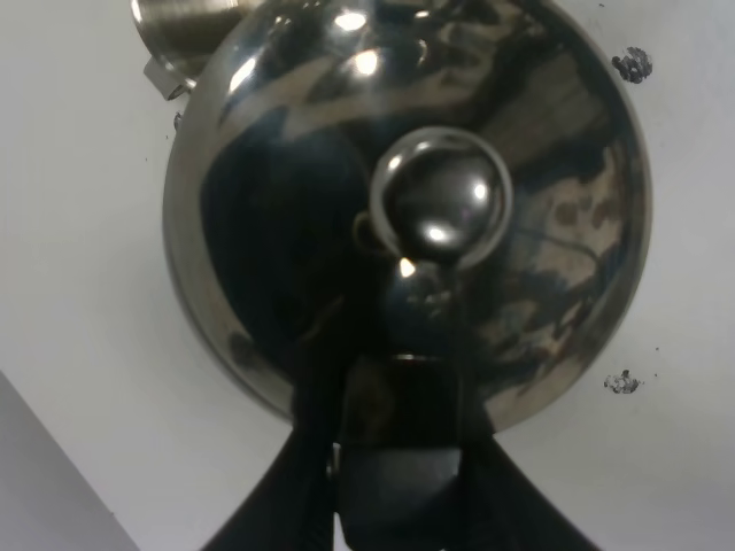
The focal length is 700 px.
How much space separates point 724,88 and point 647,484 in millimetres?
129

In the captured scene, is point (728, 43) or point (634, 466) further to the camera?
point (634, 466)

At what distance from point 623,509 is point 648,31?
0.156 metres

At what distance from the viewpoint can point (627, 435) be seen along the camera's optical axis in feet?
0.742

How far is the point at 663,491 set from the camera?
0.753 ft

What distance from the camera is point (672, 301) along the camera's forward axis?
7.91 inches

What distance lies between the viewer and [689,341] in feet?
0.668

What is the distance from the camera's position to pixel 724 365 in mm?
202

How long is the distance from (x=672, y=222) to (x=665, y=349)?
1.59 inches

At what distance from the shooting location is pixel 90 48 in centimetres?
25.2

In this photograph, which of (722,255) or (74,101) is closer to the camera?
(722,255)

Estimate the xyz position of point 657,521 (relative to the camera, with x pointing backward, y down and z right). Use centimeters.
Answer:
(-23.5, 8.4, 9.7)

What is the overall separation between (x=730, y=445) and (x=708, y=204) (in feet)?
0.251

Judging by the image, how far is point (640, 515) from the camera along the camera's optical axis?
0.238 metres

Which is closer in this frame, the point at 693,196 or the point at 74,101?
the point at 693,196

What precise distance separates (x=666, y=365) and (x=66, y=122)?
0.230m

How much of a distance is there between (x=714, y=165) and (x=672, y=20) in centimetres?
3.8

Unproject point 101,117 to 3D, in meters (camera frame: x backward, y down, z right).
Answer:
(-0.263, -0.057, -0.099)

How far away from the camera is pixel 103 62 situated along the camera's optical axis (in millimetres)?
253

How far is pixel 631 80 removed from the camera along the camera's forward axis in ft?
0.594

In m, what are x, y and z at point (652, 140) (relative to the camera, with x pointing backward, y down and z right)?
(-0.184, -0.034, 0.075)
